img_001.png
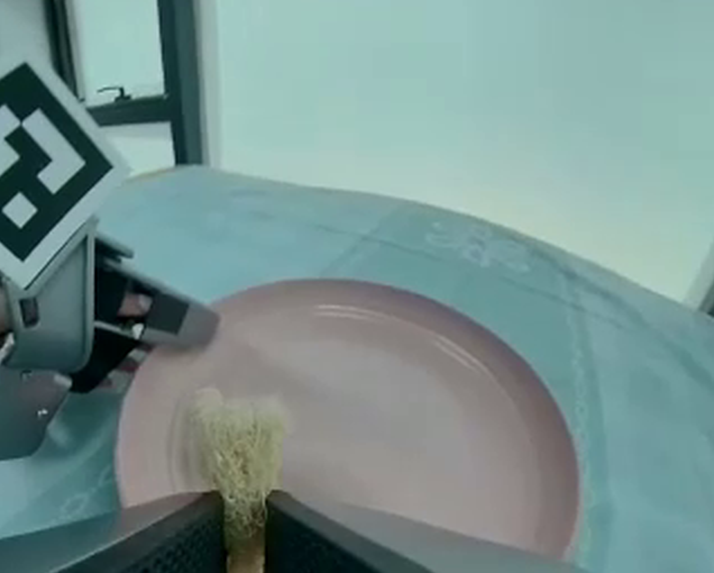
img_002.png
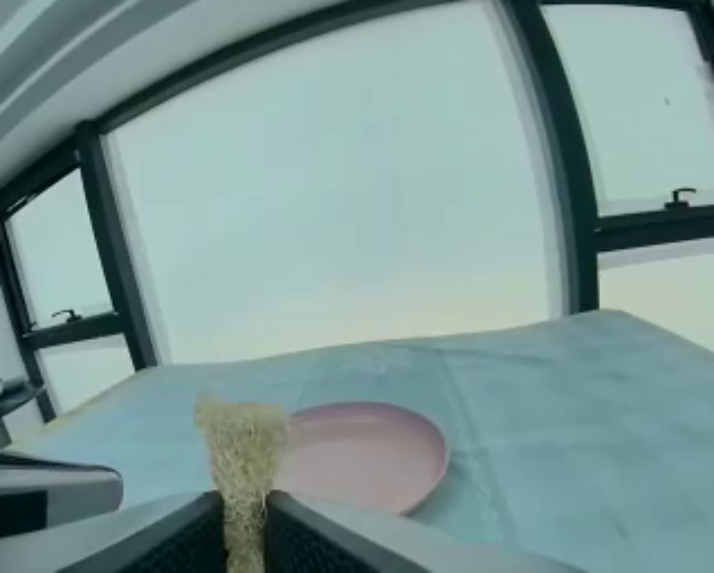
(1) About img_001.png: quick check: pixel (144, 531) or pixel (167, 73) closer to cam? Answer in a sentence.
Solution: Between pixel (144, 531) and pixel (167, 73), the one more in the foreground is pixel (144, 531).
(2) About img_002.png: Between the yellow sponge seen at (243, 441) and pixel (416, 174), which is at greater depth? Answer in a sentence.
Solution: Between the yellow sponge seen at (243, 441) and pixel (416, 174), the greater distance from the camera belongs to pixel (416, 174).
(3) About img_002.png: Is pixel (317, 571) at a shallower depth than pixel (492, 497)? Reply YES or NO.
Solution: YES
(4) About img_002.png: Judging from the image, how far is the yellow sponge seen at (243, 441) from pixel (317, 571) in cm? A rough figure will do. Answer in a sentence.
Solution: Going straight from the yellow sponge seen at (243, 441) to pixel (317, 571) covers 5 centimetres.
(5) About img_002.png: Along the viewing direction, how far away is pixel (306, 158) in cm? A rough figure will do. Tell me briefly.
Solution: The distance from the camera to pixel (306, 158) is 116 centimetres.
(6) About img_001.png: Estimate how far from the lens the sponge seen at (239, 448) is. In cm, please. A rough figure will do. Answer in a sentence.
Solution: The z-distance from the camera to the sponge seen at (239, 448) is 10 centimetres.
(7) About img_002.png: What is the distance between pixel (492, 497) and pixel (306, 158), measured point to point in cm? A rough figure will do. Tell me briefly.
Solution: The straight-line distance between pixel (492, 497) and pixel (306, 158) is 111 centimetres.
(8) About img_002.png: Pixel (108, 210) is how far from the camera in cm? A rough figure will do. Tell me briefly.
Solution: The range from the camera to pixel (108, 210) is 115 centimetres.
